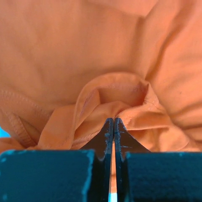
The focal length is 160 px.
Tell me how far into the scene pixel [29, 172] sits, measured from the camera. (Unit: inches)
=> about 1.3 inches
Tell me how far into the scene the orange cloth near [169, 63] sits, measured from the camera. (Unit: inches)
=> about 5.9 inches
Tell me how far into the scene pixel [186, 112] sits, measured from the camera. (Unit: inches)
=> about 6.7 inches
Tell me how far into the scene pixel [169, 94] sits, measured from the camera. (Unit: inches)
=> about 6.5 inches
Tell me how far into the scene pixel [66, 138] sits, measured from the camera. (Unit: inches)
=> about 5.9 inches
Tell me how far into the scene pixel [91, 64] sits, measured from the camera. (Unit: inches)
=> about 6.2 inches
